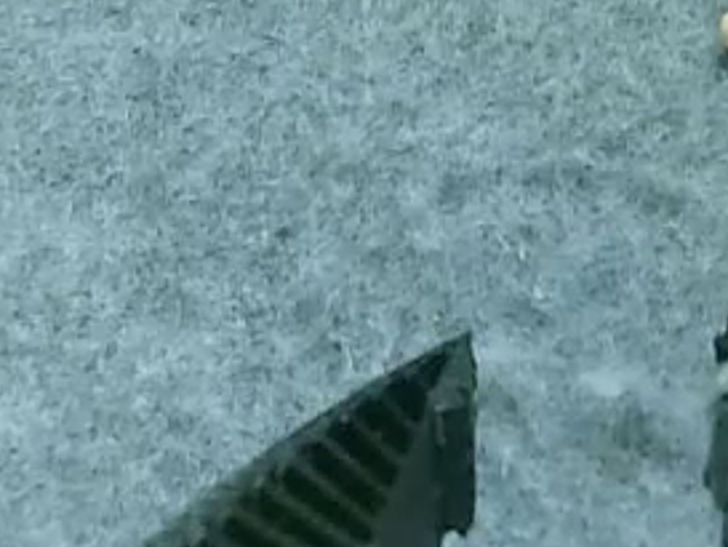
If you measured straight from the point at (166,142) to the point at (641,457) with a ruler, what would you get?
92 mm.
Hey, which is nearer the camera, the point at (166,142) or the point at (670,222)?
The point at (670,222).
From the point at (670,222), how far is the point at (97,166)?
94 mm.
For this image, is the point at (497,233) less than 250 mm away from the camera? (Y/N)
Y.
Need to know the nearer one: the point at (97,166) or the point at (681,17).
The point at (681,17).
